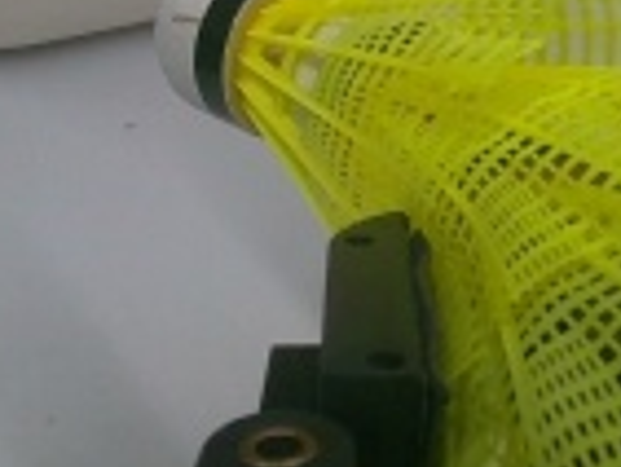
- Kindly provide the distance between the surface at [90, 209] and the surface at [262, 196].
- 4.3 cm
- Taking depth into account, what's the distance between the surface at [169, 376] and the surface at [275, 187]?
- 6.4 cm
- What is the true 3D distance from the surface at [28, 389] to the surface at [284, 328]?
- 5.6 cm
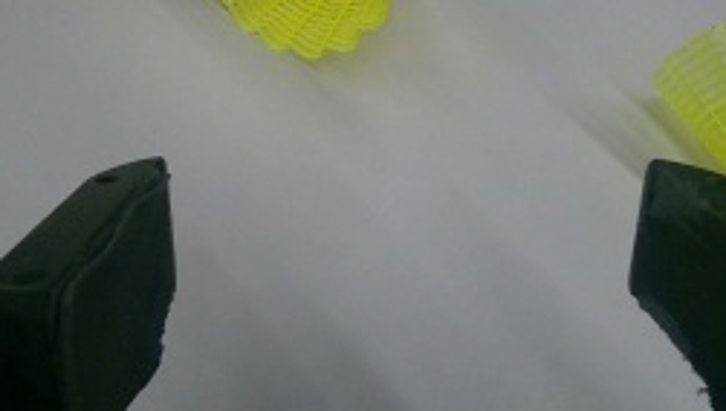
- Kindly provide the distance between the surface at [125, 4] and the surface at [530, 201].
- 12.4 cm
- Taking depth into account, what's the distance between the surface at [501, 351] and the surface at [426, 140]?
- 5.9 cm
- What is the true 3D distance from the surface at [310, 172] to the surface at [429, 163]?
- 3.3 cm
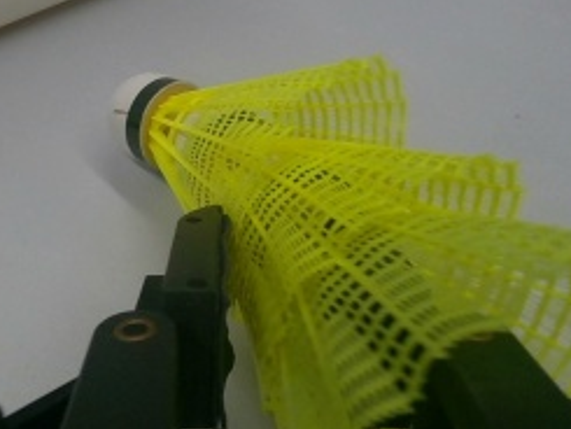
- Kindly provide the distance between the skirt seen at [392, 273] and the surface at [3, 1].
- 17.6 cm
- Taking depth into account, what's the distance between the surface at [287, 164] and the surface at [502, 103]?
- 11.9 cm
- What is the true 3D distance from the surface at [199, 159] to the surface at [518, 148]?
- 11.2 cm
